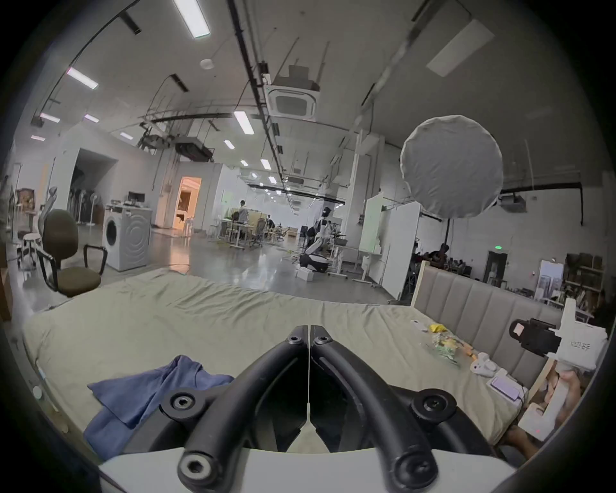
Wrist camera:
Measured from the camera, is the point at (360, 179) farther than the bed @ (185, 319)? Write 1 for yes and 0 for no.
1
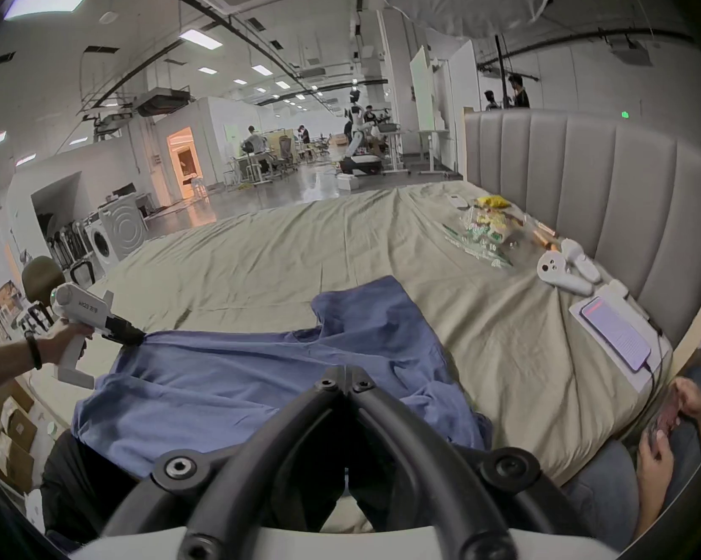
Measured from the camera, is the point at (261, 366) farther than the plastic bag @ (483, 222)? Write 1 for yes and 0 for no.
0
